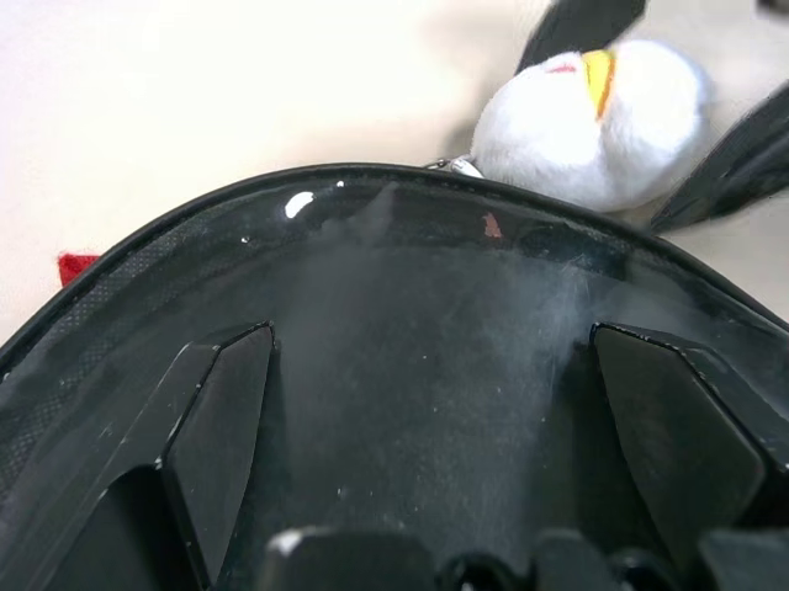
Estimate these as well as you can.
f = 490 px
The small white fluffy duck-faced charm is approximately 0.053 meters in width.
